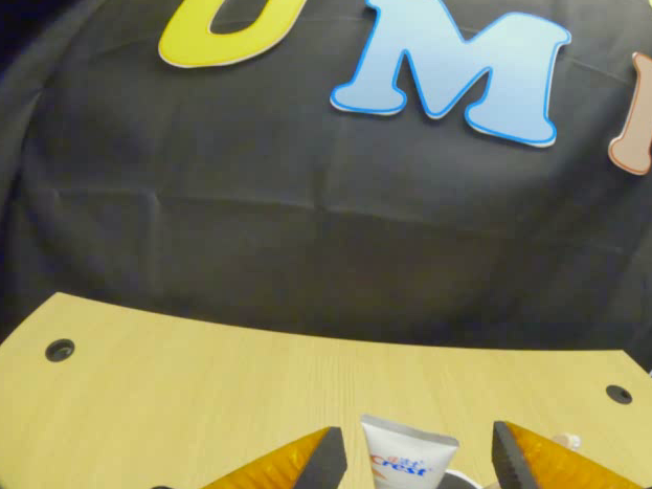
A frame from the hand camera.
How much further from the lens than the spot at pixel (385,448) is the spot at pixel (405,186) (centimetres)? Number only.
50.2
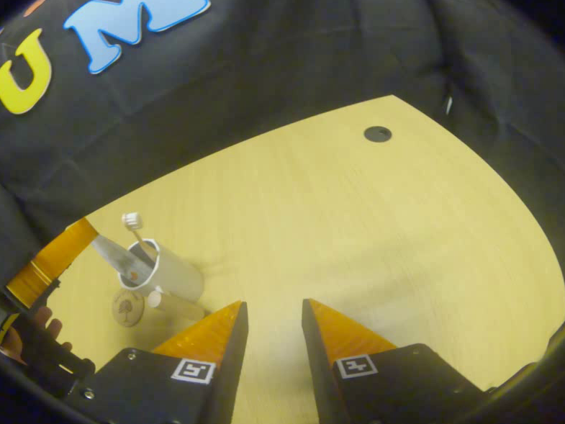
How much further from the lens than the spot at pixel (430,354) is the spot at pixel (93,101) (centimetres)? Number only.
36.5
